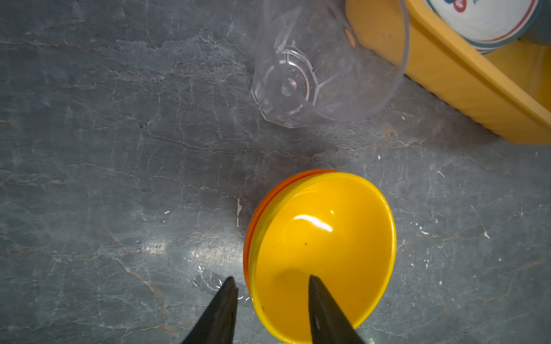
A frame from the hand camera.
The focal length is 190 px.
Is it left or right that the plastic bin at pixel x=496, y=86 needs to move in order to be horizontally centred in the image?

Left

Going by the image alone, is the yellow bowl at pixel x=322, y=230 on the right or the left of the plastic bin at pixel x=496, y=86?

Left

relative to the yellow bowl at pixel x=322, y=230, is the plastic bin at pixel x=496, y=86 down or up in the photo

Up

